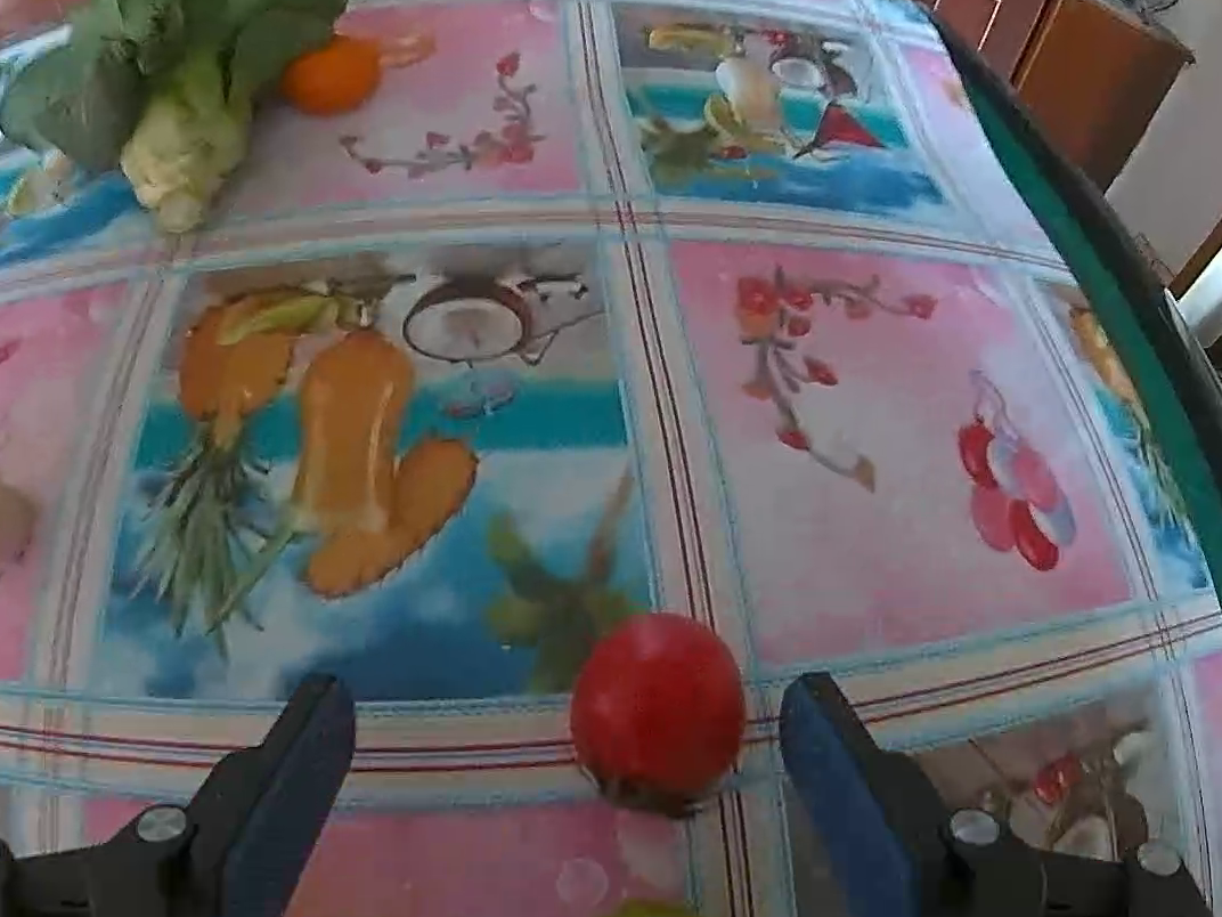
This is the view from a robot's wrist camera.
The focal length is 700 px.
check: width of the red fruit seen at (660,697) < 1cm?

Nope.

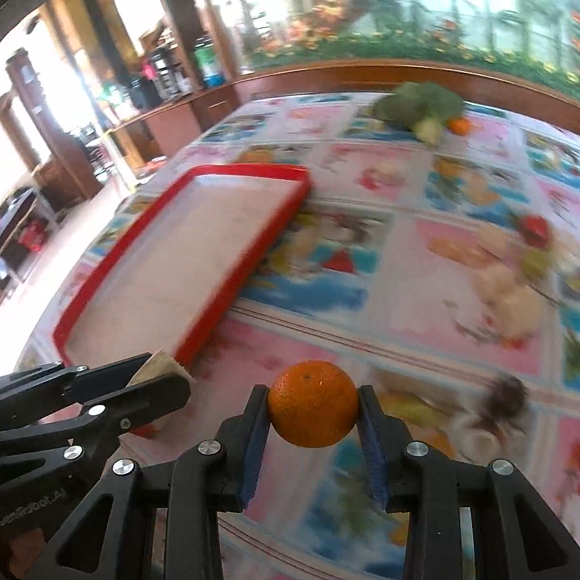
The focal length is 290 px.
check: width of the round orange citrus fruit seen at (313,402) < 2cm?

Nope.

